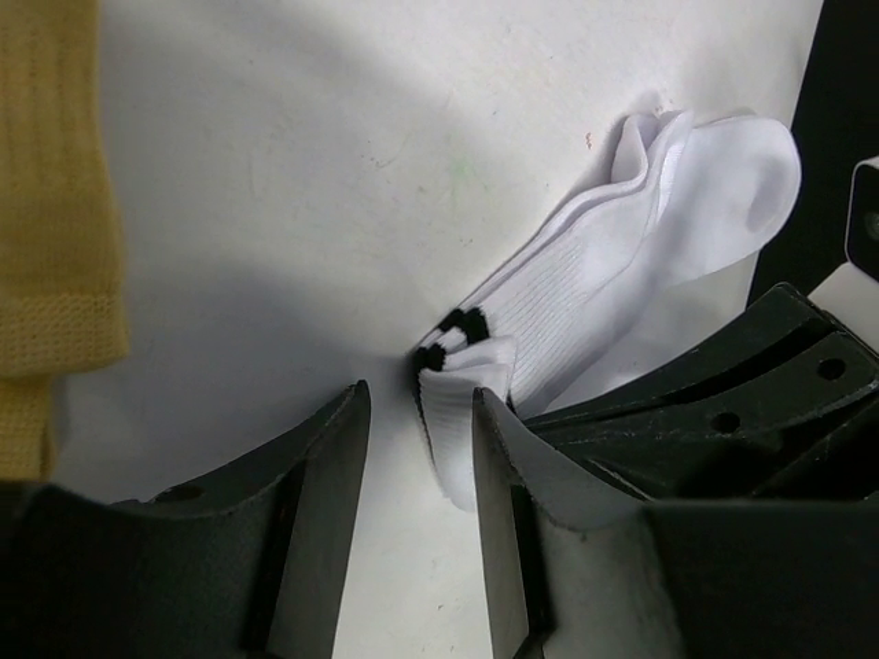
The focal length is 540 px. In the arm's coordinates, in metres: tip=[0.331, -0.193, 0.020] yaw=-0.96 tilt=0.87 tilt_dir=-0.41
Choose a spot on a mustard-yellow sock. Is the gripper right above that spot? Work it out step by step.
Mustard-yellow sock: pixel (62, 323)
Going straight down, the gripper lands at: (385, 378)
Offset right in the image ≈ -0.074 m
Offset up in the image ≈ 0.047 m
Image right, in the arm's axes = (cos(yaw), sin(yaw)) = (cos(-0.96), sin(-0.96)) = (0.574, -0.819)
Image up, in the arm's axes = (-sin(yaw), cos(yaw)) = (0.819, 0.574)
Move = offset right · image right + offset up · image up = -0.074 · (0.574, -0.819) + 0.047 · (0.819, 0.574) = (-0.004, 0.088) m
New position = tip + move = (0.331, -0.193) + (-0.004, 0.088) = (0.327, -0.105) m
Length of the move = √((-0.004)² + 0.088²) = 0.088 m
Lined up (within 0.02 m)? 0.088 ≥ 0.02, so no
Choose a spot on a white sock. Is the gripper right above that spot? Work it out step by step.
White sock: pixel (694, 199)
Going straight down, the gripper lands at: (385, 378)
Offset right in the image ≈ 0.186 m
Offset up in the image ≈ 0.025 m
Image right, in the arm's axes = (cos(yaw), sin(yaw)) = (cos(-0.96), sin(-0.96)) = (0.574, -0.819)
Image up, in the arm's axes = (-sin(yaw), cos(yaw)) = (0.819, 0.574)
Move = offset right · image right + offset up · image up = 0.186 · (0.574, -0.819) + 0.025 · (0.819, 0.574) = (0.127, -0.138) m
New position = tip + move = (0.331, -0.193) + (0.127, -0.138) = (0.458, -0.331) m
Length of the move = √(0.127² + (-0.138)²) = 0.188 m
Lined up (within 0.02 m)? 0.188 ≥ 0.02, so no
